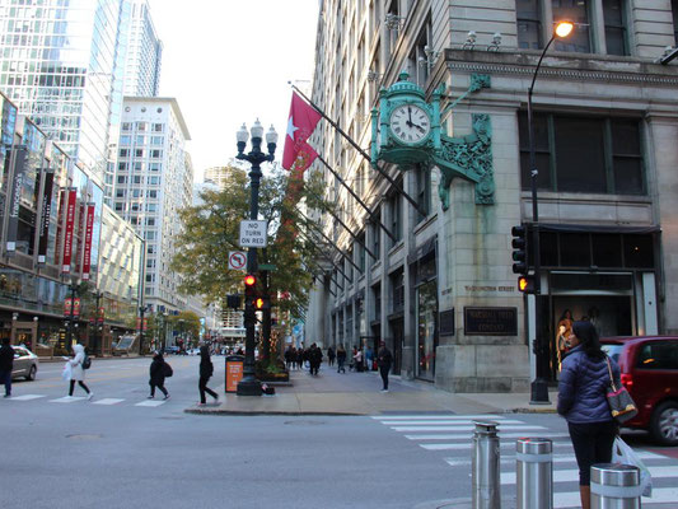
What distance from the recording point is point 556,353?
65.1 ft

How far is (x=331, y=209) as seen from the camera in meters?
33.6

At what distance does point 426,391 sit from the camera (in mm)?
20309

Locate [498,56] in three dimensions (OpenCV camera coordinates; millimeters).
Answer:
(5535, -6885, 20400)

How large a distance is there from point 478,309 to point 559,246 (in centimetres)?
384

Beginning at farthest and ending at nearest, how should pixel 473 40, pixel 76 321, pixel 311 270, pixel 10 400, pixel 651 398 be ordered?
pixel 76 321
pixel 311 270
pixel 473 40
pixel 10 400
pixel 651 398

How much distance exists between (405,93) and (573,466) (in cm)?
1329

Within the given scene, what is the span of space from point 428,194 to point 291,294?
11.5m

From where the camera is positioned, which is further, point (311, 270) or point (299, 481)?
point (311, 270)

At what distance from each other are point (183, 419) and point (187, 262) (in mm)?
17769

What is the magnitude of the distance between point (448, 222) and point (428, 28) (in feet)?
28.9

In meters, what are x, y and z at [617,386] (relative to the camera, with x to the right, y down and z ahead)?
(2.39, 1.13, 5.02)

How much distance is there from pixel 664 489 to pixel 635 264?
1517 centimetres

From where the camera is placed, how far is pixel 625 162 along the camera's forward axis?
21192 mm

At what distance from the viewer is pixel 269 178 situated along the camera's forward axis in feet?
99.8

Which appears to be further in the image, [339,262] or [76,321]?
[76,321]

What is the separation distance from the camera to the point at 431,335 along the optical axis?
74.5 feet

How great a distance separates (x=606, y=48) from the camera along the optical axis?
70.8 feet

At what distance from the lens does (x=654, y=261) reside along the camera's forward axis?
20.4m

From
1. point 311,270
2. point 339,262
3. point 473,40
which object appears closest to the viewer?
point 473,40

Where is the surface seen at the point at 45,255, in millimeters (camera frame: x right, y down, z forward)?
(-30292, 67, 60471)

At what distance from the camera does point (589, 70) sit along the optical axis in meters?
20.7

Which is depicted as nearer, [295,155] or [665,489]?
[665,489]
